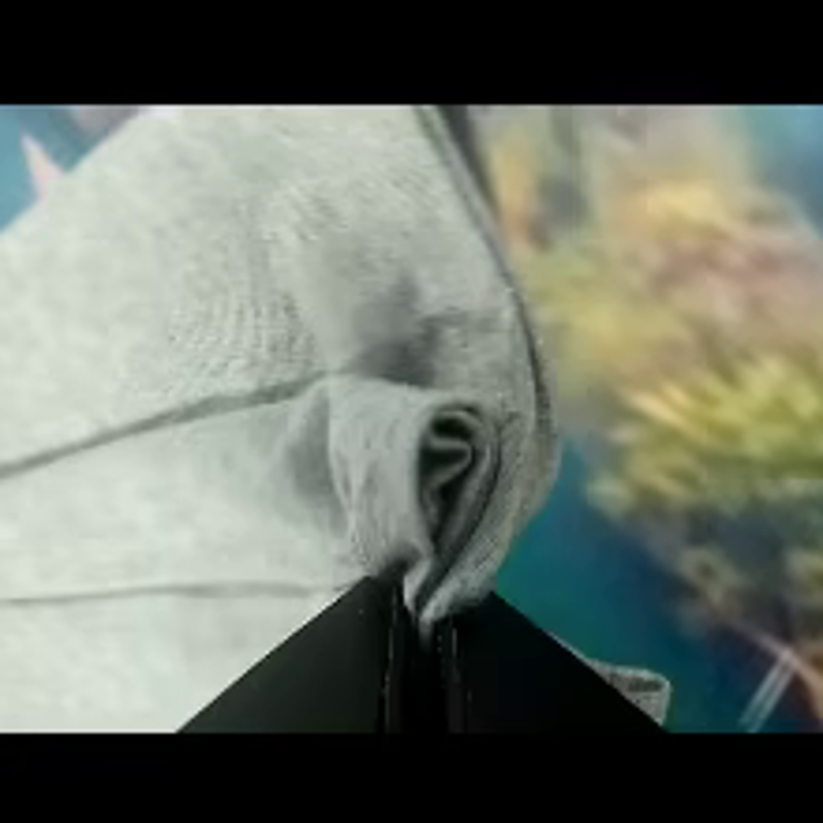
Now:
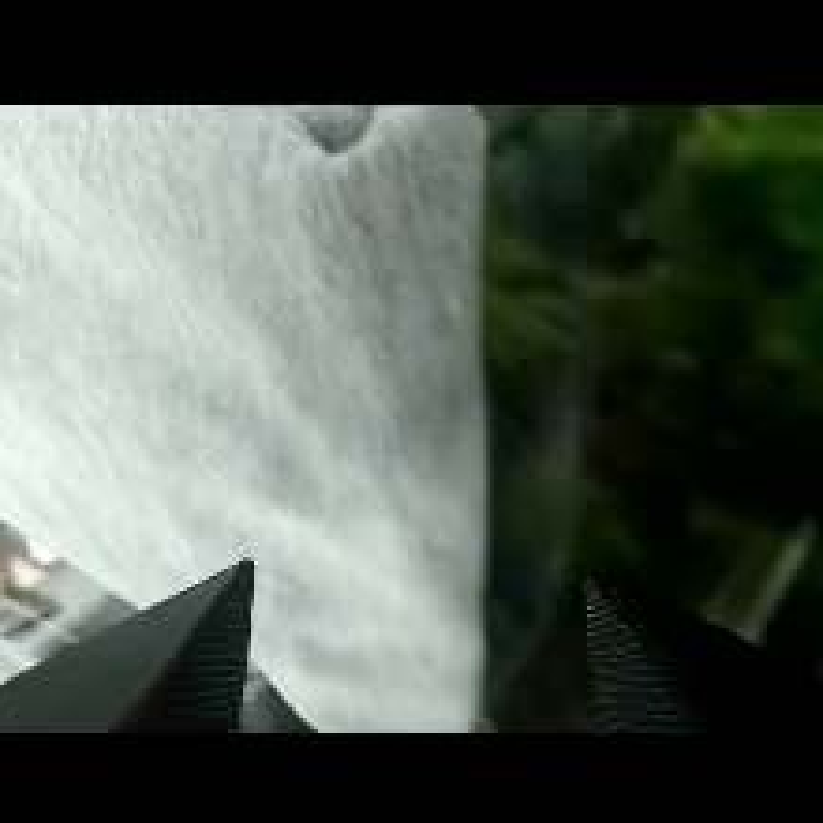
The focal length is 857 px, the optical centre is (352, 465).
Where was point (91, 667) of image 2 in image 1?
on the gripper
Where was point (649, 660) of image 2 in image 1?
on the gripper
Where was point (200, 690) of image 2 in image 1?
on the gripper
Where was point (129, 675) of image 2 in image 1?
on the gripper
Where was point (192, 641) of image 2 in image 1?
on the gripper
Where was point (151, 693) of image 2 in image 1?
on the gripper
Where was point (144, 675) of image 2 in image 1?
on the gripper
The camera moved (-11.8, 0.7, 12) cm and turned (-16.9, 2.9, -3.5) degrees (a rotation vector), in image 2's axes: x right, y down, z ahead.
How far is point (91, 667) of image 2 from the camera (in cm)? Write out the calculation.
Match in image 1: it moves with the camera, so can't triangulate
Depth ≈ 11.7 cm
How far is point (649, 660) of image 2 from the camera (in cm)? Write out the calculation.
Match in image 1: it moves with the camera, so can't triangulate
Depth ≈ 13.4 cm
